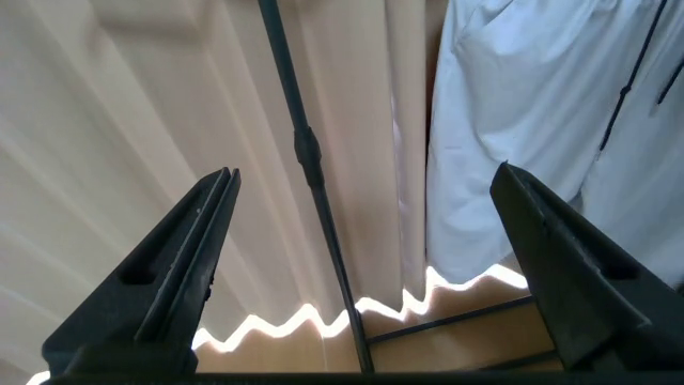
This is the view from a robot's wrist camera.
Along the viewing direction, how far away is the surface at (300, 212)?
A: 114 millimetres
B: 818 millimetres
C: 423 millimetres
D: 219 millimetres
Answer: B
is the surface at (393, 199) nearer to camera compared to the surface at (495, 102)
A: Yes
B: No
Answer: B
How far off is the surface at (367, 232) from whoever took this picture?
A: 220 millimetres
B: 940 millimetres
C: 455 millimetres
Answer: B
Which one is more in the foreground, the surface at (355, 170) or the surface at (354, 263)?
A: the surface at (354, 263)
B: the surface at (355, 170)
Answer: B
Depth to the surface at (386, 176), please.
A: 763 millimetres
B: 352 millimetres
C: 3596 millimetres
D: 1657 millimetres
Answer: A
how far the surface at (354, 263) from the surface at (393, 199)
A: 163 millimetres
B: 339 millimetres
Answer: B
